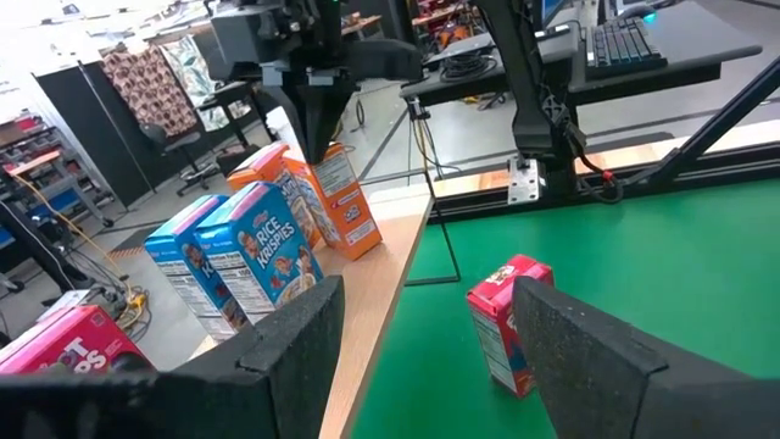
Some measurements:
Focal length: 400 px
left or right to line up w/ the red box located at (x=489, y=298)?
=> right
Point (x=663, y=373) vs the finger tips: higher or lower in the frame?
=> lower
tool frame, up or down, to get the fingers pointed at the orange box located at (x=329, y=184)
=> down
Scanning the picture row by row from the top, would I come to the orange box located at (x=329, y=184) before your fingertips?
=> yes
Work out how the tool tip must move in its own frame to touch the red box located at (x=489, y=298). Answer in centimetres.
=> 7.3 cm to the right, then 12.4 cm down, then 20.6 cm forward
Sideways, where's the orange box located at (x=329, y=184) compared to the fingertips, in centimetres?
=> 7.6 cm to the left
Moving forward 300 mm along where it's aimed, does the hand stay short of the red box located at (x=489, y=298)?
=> no
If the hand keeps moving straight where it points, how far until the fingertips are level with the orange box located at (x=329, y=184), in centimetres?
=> 29.5 cm
